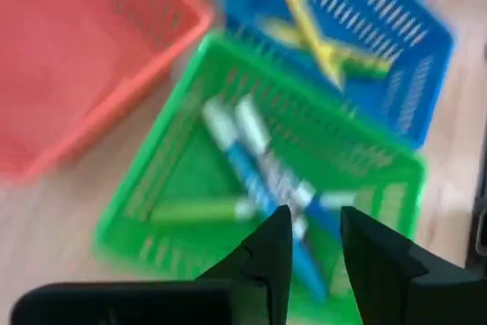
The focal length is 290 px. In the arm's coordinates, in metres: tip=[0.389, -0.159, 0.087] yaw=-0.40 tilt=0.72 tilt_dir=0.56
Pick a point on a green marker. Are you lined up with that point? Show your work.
Green marker: at (195, 212)
Going straight down, the gripper lands at: (240, 223)
Gap right in the image ≈ -0.031 m
Gap up in the image ≈ 0.006 m
Image right, in the arm's axes = (cos(yaw), sin(yaw)) = (cos(-0.40), sin(-0.40)) = (0.921, -0.389)
Image up, in the arm's axes = (-sin(yaw), cos(yaw)) = (0.389, 0.921)
Move = gap right * image right + gap up * image up = -0.031 * (0.921, -0.389) + 0.006 * (0.389, 0.921) = (-0.026, 0.018) m
New position = tip + move = (0.389, -0.159) + (-0.026, 0.018) = (0.363, -0.141) m
Distance to move = sqrt((-0.026)^2 + 0.018^2) = 0.032 m
Lined up (within 0.02 m)? 0.032 >= 0.02, so no
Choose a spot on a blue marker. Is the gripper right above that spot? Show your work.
Blue marker: at (258, 193)
Going straight down, the gripper lands at: (240, 223)
Gap right in the image ≈ 0.003 m
Gap up in the image ≈ 0.016 m
Image right, in the arm's axes = (cos(yaw), sin(yaw)) = (cos(-0.40), sin(-0.40)) = (0.921, -0.389)
Image up, in the arm's axes = (-sin(yaw), cos(yaw)) = (0.389, 0.921)
Move = gap right * image right + gap up * image up = 0.003 * (0.921, -0.389) + 0.016 * (0.389, 0.921) = (0.009, 0.014) m
New position = tip + move = (0.389, -0.159) + (0.009, 0.014) = (0.398, -0.145) m
Distance to move = sqrt(0.009^2 + 0.014^2) = 0.017 m
Lined up (within 0.02 m)? 0.017 < 0.02, so yes
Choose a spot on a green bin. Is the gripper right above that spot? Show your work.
Green bin: at (374, 153)
Going straight down, the gripper lands at: (240, 223)
Gap right in the image ≈ 0.073 m
Gap up in the image ≈ 0.044 m
Image right, in the arm's axes = (cos(yaw), sin(yaw)) = (cos(-0.40), sin(-0.40)) = (0.921, -0.389)
Image up, in the arm's axes = (-sin(yaw), cos(yaw)) = (0.389, 0.921)
Move = gap right * image right + gap up * image up = 0.073 * (0.921, -0.389) + 0.044 * (0.389, 0.921) = (0.084, 0.012) m
New position = tip + move = (0.389, -0.159) + (0.084, 0.012) = (0.473, -0.147) m
Distance to move = sqrt(0.084^2 + 0.012^2) = 0.085 m
Lined up (within 0.02 m)? 0.085 >= 0.02, so no
